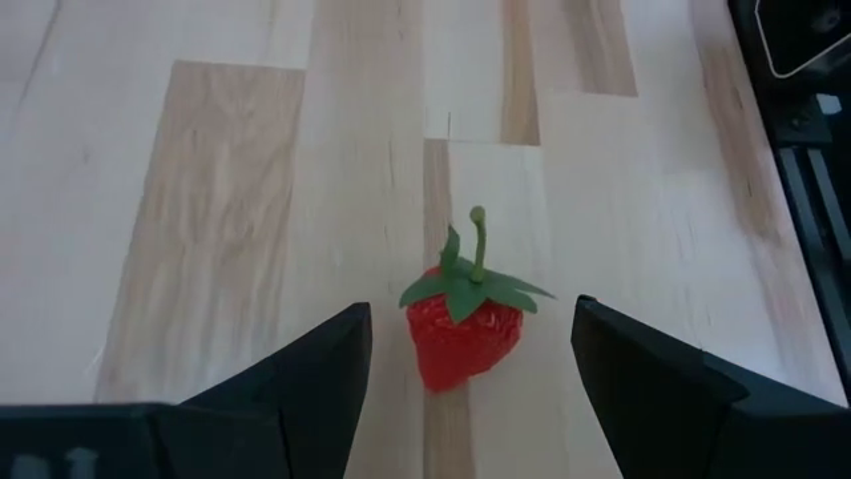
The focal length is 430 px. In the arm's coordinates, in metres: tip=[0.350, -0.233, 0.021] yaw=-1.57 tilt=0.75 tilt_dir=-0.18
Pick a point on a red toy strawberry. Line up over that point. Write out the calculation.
Red toy strawberry: pixel (458, 331)
Where the gripper would land: (469, 319)
Offset right in the image ≈ -0.003 m
Offset up in the image ≈ -0.003 m
Image right, in the arm's axes = (cos(yaw), sin(yaw)) = (cos(-1.57), sin(-1.57)) = (0.001, -1.000)
Image up, in the arm's axes = (-sin(yaw), cos(yaw)) = (1.000, 0.001)
Move = offset right * image right + offset up * image up = -0.003 * (0.001, -1.000) + (-0.003) * (1.000, 0.001) = (-0.003, 0.003) m
Goal = tip + move = (0.350, -0.233) + (-0.003, 0.003) = (0.347, -0.230) m
Distance to move = sqrt((-0.003)^2 + 0.003^2) = 0.004 m
Already lined up (within 0.02 m)? 0.004 < 0.02, so yes
